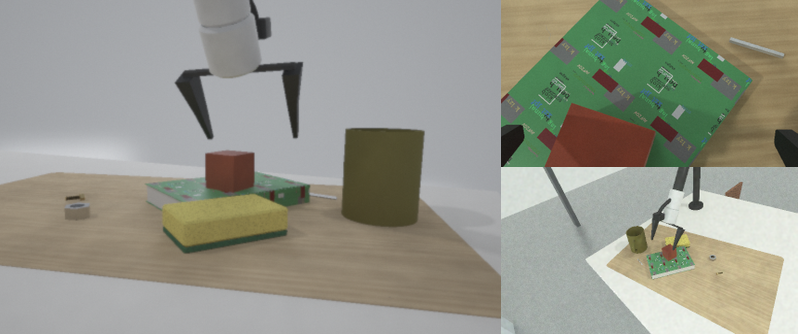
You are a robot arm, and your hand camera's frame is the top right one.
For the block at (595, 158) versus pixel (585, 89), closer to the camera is the block at (595, 158).
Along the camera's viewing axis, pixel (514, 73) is twenty-two centimetres out.
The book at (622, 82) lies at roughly nineteen centimetres from the camera.
